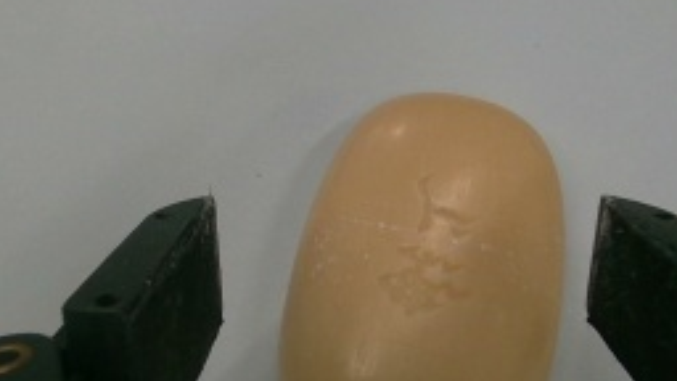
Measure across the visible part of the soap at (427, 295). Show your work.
Actual span ≈ 5.6 cm
Opposite edges: (292, 270), (557, 320)
Apparent span = √((557 − 292)² + (320 − 270)²) = 270 px
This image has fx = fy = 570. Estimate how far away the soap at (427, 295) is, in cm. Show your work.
Depth = focal length × actual span / apparent span = 570 × 5.6 / 270 = 11.8 cm
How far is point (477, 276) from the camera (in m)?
0.12
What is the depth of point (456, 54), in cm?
17.2
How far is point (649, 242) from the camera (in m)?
0.08
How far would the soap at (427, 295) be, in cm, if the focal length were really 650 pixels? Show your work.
Depth = focal length × actual span / apparent span = 650 × 5.6 / 270 = 13.5 cm
